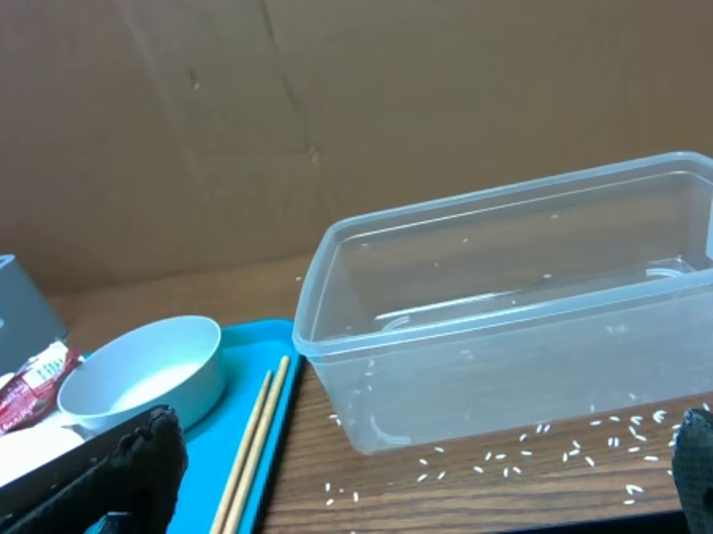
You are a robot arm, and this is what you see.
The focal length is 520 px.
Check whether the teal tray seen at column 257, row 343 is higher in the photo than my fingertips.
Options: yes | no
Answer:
yes
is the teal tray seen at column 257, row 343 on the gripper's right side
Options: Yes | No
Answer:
No
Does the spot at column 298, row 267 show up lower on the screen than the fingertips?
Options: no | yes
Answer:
no
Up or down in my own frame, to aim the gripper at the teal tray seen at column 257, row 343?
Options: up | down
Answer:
down
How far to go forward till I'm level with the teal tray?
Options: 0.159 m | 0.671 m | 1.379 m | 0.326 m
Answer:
0.326 m
